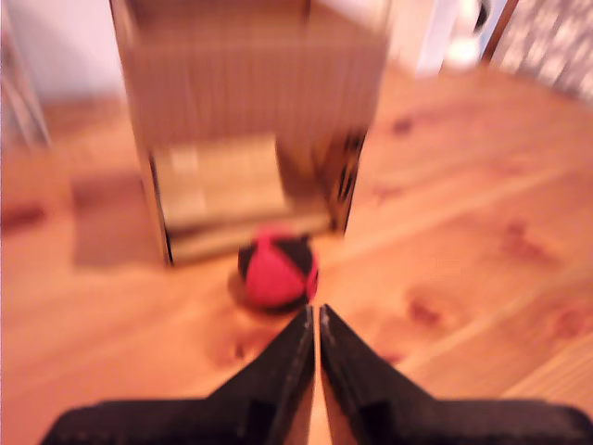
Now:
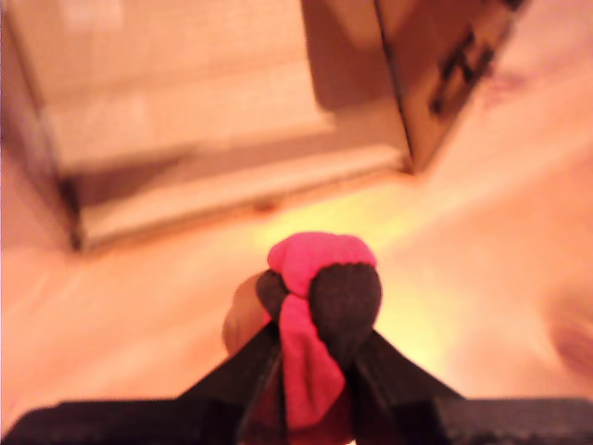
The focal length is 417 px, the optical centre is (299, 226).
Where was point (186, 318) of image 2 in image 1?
[218, 294]
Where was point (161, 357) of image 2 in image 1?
[206, 310]
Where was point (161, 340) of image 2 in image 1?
[206, 303]
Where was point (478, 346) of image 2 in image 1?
[365, 309]
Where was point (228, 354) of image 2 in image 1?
[239, 309]
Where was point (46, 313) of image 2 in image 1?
[150, 291]
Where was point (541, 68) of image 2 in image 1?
[413, 185]
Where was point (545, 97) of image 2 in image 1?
[413, 199]
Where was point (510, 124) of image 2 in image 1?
[392, 212]
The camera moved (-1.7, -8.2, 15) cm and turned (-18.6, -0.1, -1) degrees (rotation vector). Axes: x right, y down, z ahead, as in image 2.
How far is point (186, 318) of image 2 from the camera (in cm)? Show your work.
Match in image 1: (218, 294)
Lens distortion: small
With the camera's turn undone = (218, 294) rotated by (18.6, 0.1, 1) degrees = (219, 156)
Shift in y = 156 - 318 = -162 px
Pixels from centre = 156 - 226 = -70 px
Depth = (focal length · move down - pixels from centre · move ahead) / shift = (417 · (-8.2) - (-70) · 15) / (-162) = (-3419.4 - (-1050)) / (-162) = -2369.4 / (-162) = 14.6 cm
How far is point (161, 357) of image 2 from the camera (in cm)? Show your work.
Match in image 1: (206, 310)
Lens distortion: small
With the camera's turn undone = (206, 310) rotated by (18.6, 0.1, 1) degrees = (208, 172)
Shift in y = 172 - 357 = -185 px
Pixels from centre = 172 - 226 = -54 px
Depth = (focal length · move down - pixels from centre · move ahead) / shift = (417 · (-8.2) - (-54) · 15) / (-185) = (-3419.4 - (-810)) / (-185) = -2609.4 / (-185) = 14.1 cm
